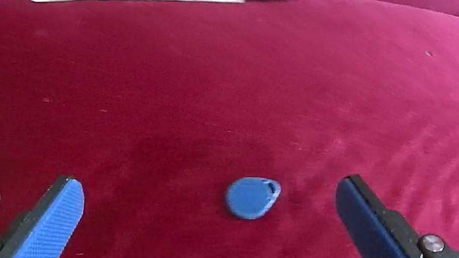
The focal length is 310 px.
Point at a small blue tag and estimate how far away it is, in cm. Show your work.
Position in the image: (249, 199)
Endpoints: (225, 198), (277, 198)
Apparent span = 277 - 225 = 52 px
Real span ~ 3.2 cm
Distance from the camera = focal length * real span / apparent span = 310 * 3.2 / 52 = 19.1 cm
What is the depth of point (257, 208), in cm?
17.7
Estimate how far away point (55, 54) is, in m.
0.260
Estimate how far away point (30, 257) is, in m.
0.065
